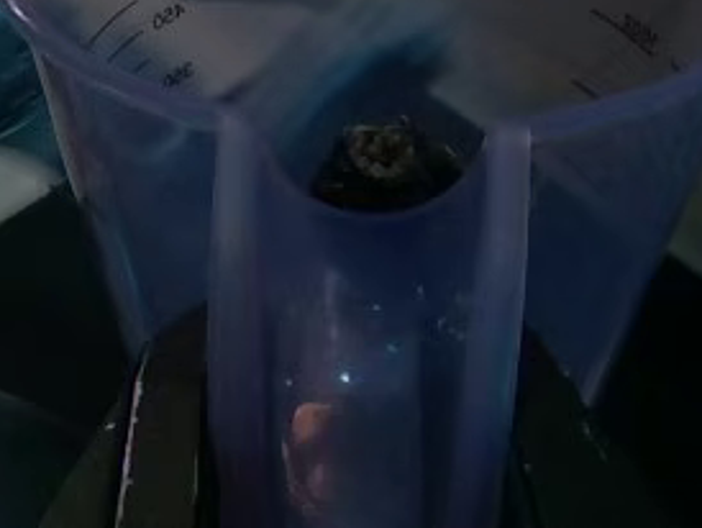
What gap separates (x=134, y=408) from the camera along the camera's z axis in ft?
0.260

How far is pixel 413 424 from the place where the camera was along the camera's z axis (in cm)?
8.4

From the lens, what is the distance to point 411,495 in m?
0.085

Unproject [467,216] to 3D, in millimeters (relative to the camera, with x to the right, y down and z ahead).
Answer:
(9, -4, 82)

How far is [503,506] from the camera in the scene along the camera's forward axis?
0.260 feet

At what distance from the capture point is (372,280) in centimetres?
8.5

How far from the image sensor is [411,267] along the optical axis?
3.35 inches

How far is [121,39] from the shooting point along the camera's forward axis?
152 millimetres

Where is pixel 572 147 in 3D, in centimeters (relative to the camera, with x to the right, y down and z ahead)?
(1.8, -1.0, 8.7)

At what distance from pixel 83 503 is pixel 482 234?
0.115ft

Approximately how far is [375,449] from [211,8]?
0.318 ft

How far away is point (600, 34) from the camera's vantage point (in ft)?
0.475

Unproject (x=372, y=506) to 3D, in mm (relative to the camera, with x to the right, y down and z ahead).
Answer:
(1, 19, 85)

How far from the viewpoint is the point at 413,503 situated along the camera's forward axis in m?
0.085
